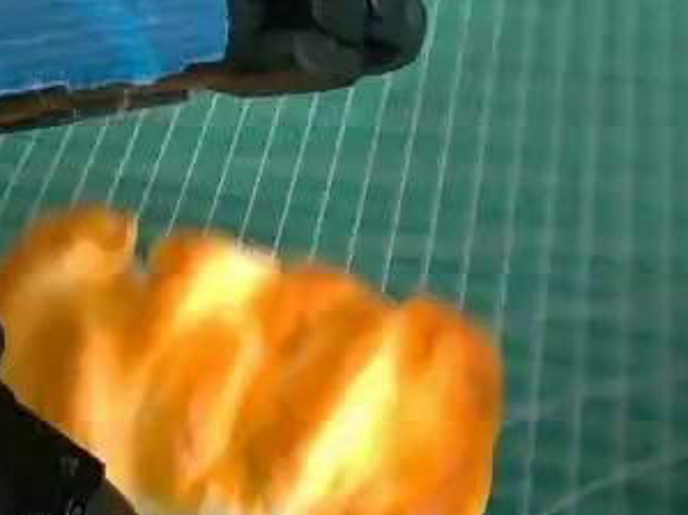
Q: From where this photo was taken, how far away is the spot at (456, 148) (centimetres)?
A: 25.4
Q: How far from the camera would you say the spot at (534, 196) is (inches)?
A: 9.7
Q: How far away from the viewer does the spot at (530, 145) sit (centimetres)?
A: 25.5
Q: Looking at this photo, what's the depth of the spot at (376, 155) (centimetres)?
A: 25.2
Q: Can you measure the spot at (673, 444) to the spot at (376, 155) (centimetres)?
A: 10.3
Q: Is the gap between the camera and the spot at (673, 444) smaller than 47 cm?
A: Yes
